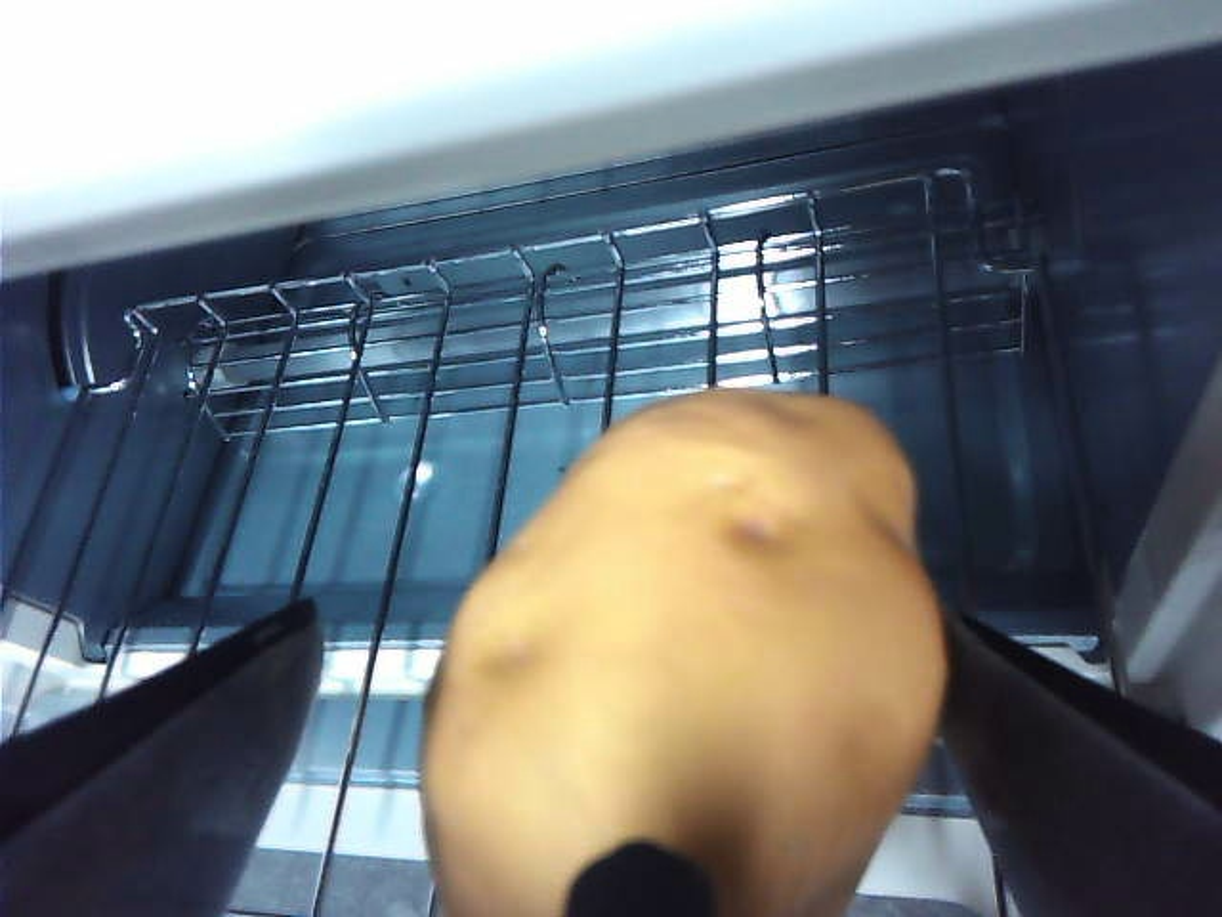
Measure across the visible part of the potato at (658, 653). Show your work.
Physical span ≈ 5.7 cm
Edges: (443, 653), (946, 653)
Apparent span = 946 − 443 = 503 px
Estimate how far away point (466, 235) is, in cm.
30.2
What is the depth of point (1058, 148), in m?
0.20
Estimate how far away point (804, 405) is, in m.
0.11
